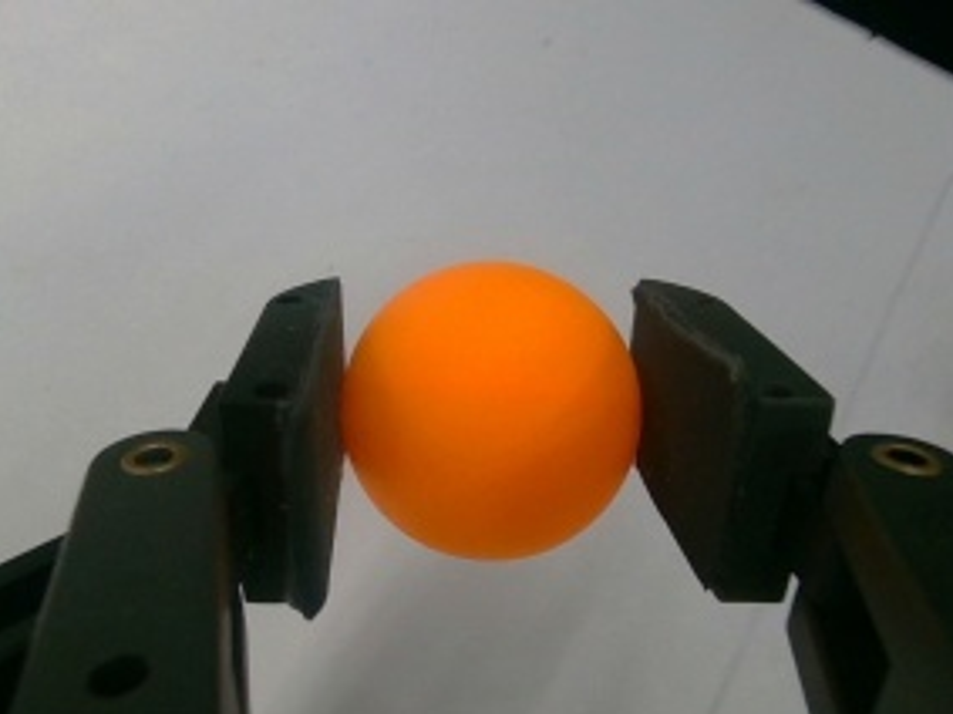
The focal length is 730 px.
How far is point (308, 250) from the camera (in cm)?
20.5
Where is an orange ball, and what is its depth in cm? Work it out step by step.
Location: (486, 382)
Endpoints: (489, 264), (489, 557)
Apparent size = 557 - 264 = 293 px
True size ≈ 4.2 cm
Distance from the camera = focal length · true size / apparent size = 730 · 4.2 / 293 = 10.5 cm
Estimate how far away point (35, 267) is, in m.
0.188
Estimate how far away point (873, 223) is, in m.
0.251
